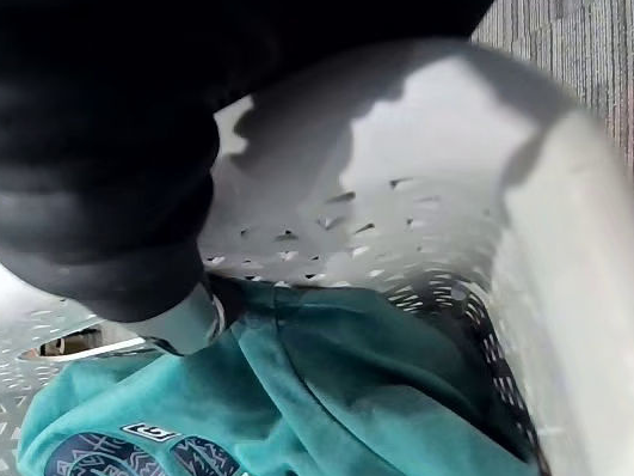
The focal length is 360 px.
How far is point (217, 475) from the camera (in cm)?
16.4
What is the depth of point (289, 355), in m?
0.136
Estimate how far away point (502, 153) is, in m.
0.062
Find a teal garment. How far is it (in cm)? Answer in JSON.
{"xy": [339, 416], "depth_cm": 12.8}
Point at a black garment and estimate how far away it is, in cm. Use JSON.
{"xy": [74, 84], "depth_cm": 3.6}
